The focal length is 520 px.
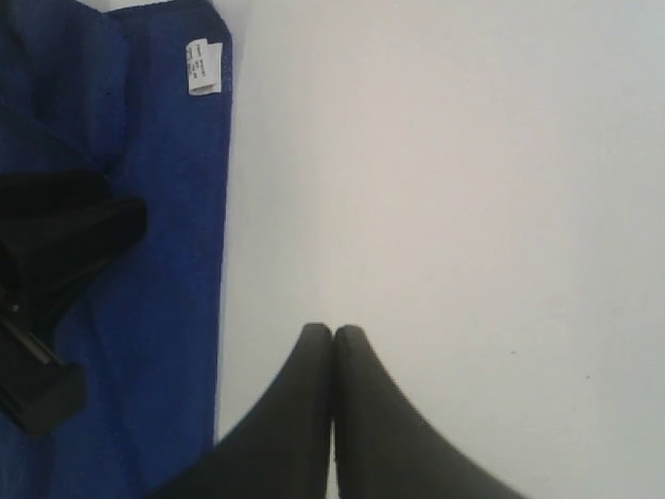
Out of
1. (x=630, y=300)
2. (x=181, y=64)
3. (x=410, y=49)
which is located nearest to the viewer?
(x=630, y=300)

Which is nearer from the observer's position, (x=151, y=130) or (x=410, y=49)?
(x=410, y=49)

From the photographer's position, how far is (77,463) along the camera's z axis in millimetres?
260

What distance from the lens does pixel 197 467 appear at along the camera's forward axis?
2.62 inches

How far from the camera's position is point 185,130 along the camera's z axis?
0.269m

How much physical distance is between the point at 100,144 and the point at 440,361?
204mm

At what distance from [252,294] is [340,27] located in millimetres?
137

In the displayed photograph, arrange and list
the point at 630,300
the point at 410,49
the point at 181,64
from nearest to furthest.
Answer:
1. the point at 630,300
2. the point at 410,49
3. the point at 181,64

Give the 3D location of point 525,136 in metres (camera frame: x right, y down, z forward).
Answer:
(0.082, -0.048, 0.220)

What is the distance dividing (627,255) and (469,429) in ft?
0.301

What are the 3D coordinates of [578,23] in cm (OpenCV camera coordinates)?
(10.4, -9.5, 21.9)

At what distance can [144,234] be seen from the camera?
0.267m

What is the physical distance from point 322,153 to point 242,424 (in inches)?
7.22

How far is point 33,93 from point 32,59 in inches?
0.81

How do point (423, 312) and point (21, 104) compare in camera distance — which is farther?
point (21, 104)

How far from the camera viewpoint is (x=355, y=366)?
9.6 cm

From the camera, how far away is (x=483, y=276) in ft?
0.718

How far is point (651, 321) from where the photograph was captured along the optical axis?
199mm

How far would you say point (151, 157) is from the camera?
0.272 metres

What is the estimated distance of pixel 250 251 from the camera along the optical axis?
252mm

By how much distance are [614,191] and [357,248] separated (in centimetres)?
10.6

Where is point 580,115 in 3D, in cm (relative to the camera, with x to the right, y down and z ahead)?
(10.2, -5.5, 21.5)
